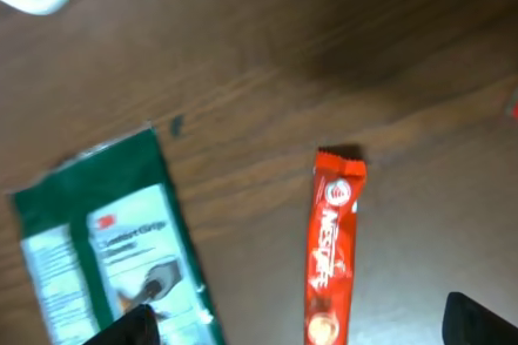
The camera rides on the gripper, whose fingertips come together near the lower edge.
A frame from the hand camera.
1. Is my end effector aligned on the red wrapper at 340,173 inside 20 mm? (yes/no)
no
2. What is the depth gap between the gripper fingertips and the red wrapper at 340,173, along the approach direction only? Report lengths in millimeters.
140 mm
